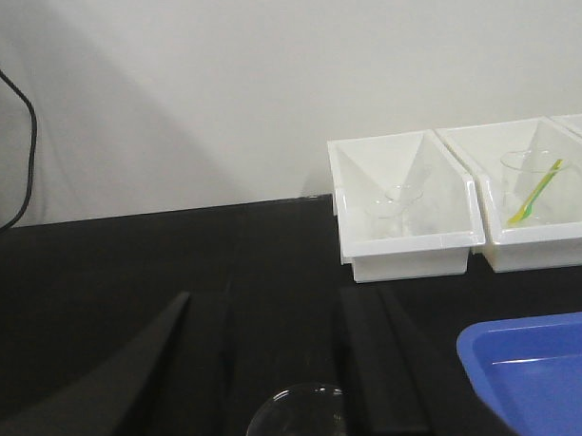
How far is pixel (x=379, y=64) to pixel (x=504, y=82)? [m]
They're about 0.189 m apart.
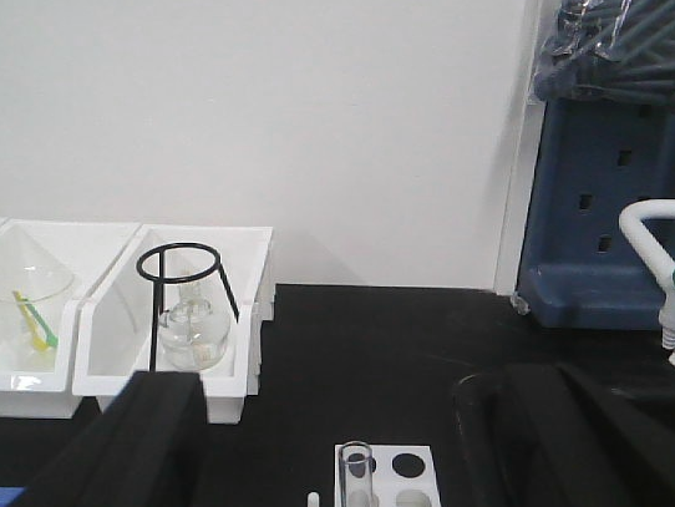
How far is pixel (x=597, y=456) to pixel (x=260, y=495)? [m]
They're about 0.481 m apart.
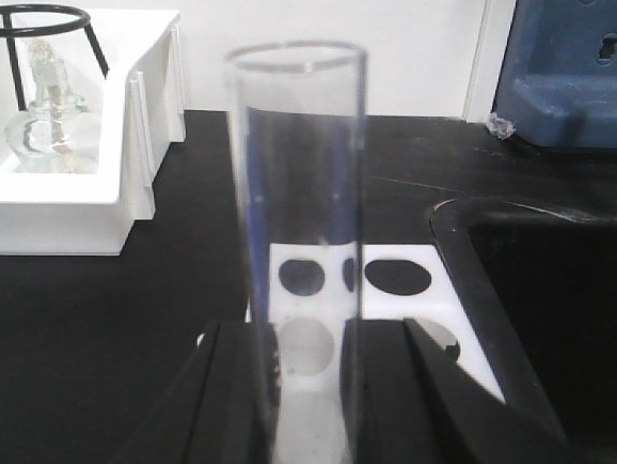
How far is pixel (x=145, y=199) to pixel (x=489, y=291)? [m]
They're about 0.232 m apart.
